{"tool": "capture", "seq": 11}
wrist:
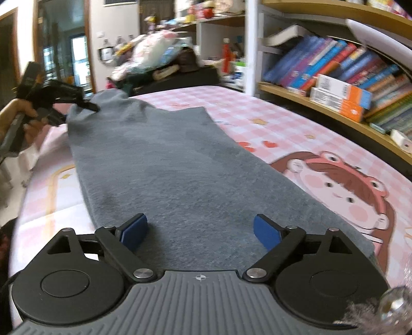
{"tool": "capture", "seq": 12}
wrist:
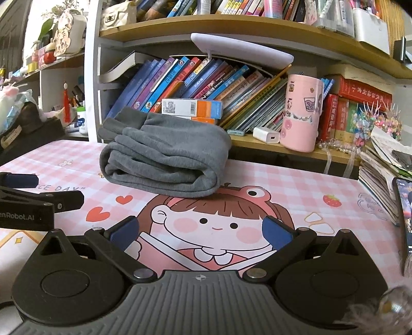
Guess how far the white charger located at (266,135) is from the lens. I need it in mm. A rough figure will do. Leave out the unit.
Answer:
395
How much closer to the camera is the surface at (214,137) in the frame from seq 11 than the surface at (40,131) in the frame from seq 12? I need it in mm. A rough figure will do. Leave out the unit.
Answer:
239
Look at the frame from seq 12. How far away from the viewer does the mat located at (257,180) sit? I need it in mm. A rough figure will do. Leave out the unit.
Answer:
331
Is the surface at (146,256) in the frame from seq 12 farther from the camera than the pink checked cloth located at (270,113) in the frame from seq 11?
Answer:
No.
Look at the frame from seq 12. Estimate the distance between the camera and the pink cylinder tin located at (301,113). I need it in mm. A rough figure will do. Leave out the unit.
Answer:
338
